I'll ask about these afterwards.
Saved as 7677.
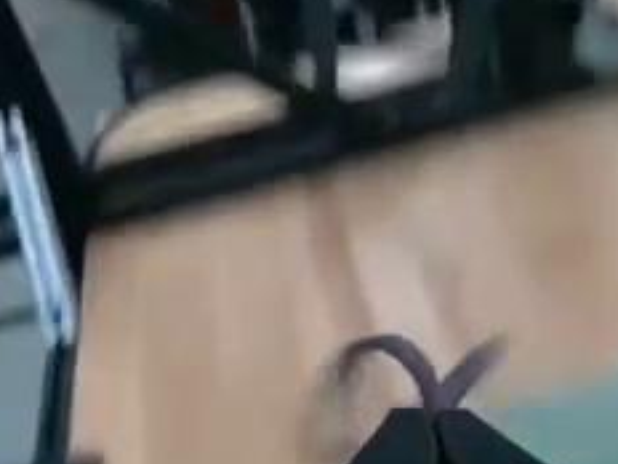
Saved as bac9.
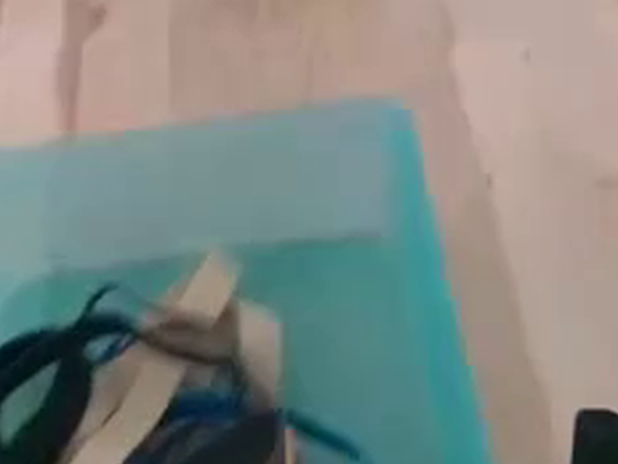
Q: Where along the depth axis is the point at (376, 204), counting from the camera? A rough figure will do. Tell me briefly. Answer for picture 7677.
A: The camera is separated from the point at (376, 204) by 59 centimeters.
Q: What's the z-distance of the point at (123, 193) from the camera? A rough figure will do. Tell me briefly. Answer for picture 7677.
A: From where the picture was taken, the point at (123, 193) is about 64 centimeters away.
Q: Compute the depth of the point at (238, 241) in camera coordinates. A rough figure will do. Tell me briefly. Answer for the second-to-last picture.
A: The distance from the camera to the point at (238, 241) is 59 centimeters.
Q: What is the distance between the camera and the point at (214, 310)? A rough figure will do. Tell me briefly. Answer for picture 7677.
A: The point at (214, 310) has a depth from the camera of 54 centimeters.
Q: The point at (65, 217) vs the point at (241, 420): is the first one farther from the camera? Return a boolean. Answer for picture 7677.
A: true
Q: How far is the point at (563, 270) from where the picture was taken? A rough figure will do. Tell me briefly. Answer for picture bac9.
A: The camera sees the point at (563, 270) at a depth of 35 centimeters.
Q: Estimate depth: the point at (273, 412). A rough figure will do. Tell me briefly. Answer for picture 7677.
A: The point at (273, 412) sits 46 centimeters from the camera.
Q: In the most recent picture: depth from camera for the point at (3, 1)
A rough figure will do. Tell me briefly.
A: The distance between the lens and the point at (3, 1) is 49 centimeters.
